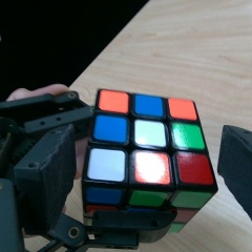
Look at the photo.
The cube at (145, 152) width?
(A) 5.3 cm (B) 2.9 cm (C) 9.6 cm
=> A
